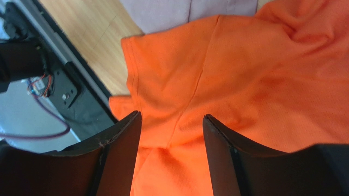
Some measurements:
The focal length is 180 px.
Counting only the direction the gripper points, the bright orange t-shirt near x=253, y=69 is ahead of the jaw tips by 3cm.
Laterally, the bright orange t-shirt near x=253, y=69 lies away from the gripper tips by 7cm right.
